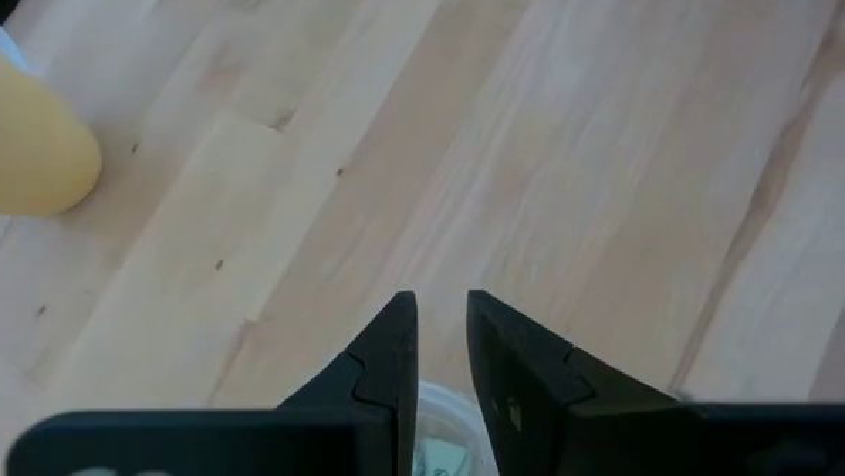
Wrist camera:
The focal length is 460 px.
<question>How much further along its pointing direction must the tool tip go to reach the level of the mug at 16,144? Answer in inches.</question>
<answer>5.1 inches.</answer>
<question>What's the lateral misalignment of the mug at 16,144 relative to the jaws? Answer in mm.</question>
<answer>198 millimetres left.</answer>
